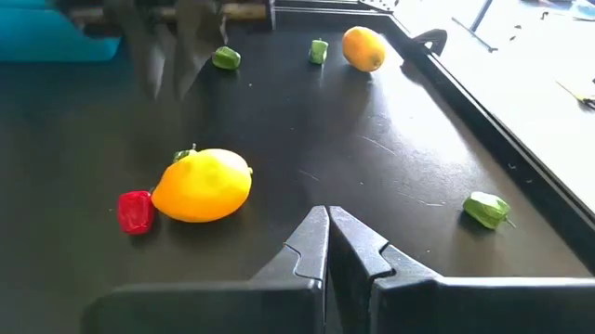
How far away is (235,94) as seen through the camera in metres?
0.393

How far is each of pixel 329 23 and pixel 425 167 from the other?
377mm

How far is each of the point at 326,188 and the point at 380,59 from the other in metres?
0.244

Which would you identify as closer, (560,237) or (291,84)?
(560,237)

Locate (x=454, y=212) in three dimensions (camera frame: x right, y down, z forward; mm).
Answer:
(153, 45, 305)

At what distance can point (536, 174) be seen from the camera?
33.7 cm

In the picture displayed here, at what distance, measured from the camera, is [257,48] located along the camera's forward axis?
1.584 ft

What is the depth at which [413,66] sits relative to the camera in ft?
1.666

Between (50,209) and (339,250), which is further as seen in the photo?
(50,209)

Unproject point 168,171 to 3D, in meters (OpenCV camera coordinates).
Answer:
(-0.106, 0.002, 0.237)

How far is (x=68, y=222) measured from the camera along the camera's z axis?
247 millimetres

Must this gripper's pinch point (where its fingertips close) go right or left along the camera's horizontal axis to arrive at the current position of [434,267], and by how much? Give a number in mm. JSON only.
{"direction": "right", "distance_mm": 104}

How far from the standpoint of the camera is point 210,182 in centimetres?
23.0

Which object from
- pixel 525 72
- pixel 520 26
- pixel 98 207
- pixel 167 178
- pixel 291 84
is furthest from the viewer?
pixel 520 26

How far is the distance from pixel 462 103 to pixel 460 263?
25.8 centimetres

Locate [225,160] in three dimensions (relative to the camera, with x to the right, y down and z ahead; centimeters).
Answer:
(-6.2, -0.6, 24.2)

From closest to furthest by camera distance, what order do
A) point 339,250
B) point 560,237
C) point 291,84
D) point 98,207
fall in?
point 339,250, point 98,207, point 560,237, point 291,84

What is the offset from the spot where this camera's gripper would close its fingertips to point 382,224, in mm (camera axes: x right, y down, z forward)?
(65, 34, 176)

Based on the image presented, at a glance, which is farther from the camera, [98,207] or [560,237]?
[560,237]

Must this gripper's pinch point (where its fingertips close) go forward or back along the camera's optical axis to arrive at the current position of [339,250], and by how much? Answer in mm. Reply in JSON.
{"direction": "back", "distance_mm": 27}

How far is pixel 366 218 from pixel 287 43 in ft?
1.155

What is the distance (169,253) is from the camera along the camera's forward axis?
0.786 feet

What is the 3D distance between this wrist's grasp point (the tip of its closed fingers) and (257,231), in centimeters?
16.6

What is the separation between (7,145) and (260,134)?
246mm

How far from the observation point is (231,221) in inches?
10.49

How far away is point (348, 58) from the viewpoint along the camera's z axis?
1.512 feet

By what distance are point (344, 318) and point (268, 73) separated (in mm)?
400
